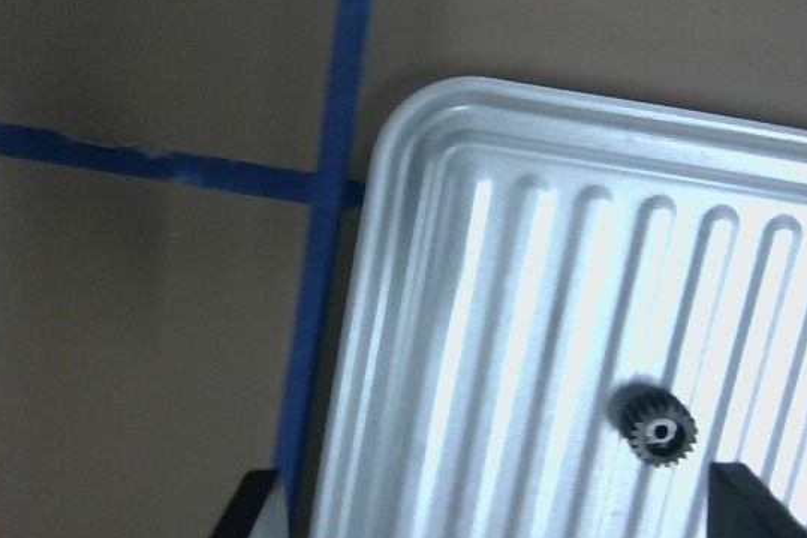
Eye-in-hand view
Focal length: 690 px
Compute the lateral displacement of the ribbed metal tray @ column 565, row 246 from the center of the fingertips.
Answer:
Just about 2.7 cm right.
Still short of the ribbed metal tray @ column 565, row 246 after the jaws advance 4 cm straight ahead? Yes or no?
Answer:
Yes
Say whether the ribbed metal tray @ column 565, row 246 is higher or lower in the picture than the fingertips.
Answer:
In the picture, the ribbed metal tray @ column 565, row 246 appears higher than the fingertips.
